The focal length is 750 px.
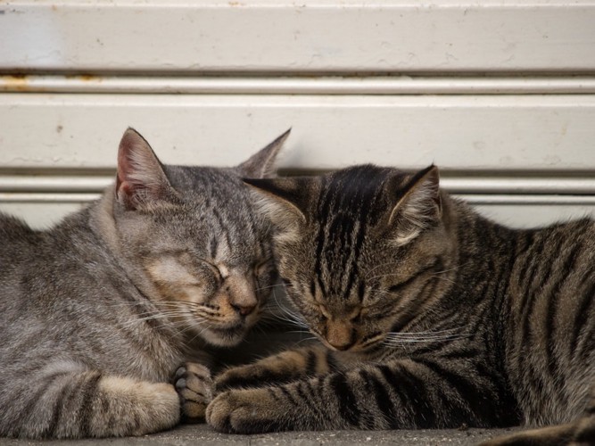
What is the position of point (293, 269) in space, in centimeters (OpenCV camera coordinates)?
(-2, 21, 332)

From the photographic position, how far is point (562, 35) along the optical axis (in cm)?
380

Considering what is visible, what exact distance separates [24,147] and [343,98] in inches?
69.0

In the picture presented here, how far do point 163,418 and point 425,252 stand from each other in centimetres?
130

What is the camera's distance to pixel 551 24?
12.5 ft

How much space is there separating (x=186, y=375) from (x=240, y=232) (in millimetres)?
695

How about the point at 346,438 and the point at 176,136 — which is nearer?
the point at 346,438

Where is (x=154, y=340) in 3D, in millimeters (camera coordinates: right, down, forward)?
(-651, 535, 3416)

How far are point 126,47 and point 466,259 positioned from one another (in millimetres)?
2055

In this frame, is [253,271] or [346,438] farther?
[253,271]

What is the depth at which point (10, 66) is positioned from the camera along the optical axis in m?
3.97

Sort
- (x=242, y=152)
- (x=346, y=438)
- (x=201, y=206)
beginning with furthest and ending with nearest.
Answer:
1. (x=242, y=152)
2. (x=201, y=206)
3. (x=346, y=438)

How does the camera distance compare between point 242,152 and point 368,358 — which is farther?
point 242,152

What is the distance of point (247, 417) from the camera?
2.97 metres

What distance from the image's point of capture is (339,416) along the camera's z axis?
2.99 metres

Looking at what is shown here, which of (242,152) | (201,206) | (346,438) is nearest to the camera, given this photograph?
(346,438)

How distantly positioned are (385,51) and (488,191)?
0.94 m

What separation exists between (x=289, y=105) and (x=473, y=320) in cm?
153

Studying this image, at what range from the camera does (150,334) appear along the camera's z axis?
11.2ft

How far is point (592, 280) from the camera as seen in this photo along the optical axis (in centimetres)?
310

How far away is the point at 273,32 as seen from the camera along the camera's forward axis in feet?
12.8

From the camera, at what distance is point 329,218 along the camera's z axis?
3260 mm

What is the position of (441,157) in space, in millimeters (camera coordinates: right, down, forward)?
(771, -352, 4023)
